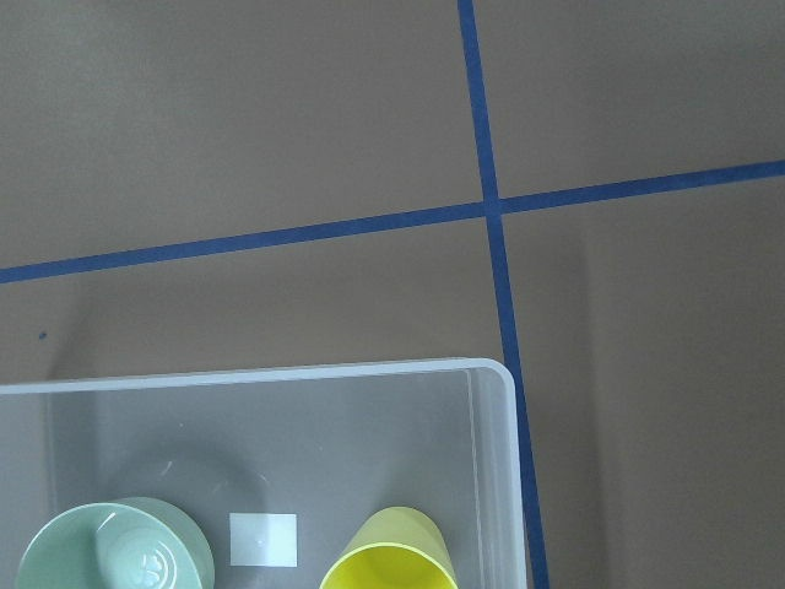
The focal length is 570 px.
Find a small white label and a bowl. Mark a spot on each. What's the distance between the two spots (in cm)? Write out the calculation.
Small white label: at (265, 539), depth: about 37.8 cm
Bowl: at (118, 552), depth: about 38.5 cm
Offset across the image: about 10.2 cm
Depth offset = 38.5 - 37.8 = 0.7 cm
Total distance = sqrt(offset across the image^2 + depth offset^2) = sqrt(10.2^2 + 0.7^2) = 10.2 cm
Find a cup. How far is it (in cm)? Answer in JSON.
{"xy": [389, 567], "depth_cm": 36.3}
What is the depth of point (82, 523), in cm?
37.0
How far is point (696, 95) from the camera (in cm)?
35.5
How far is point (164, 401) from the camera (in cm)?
38.3
